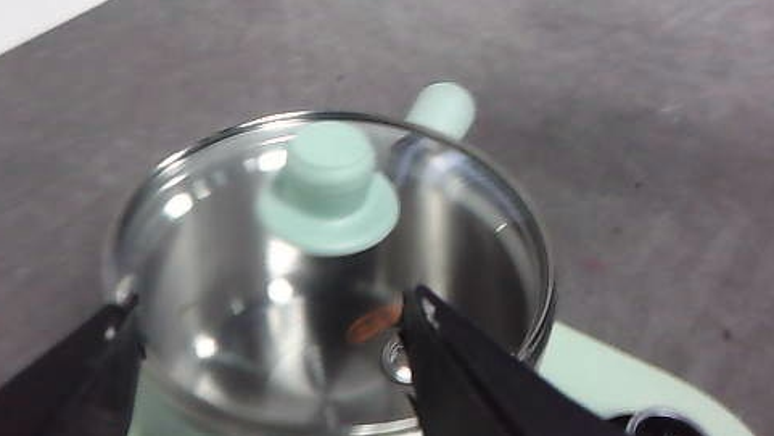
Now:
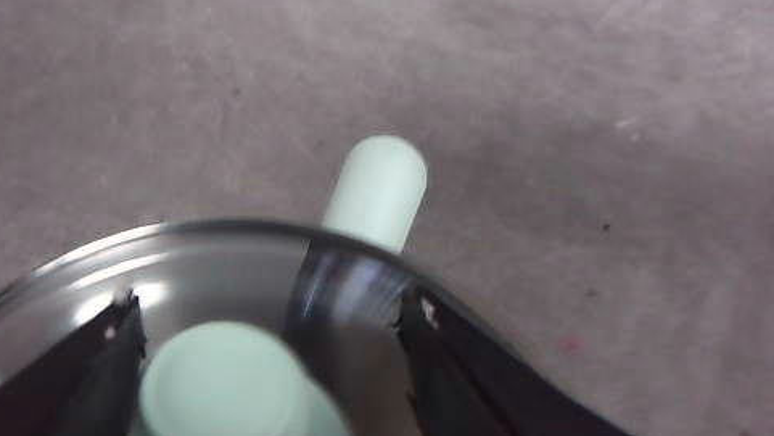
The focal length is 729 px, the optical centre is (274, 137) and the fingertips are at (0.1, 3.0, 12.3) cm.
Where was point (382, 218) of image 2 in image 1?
[442, 123]
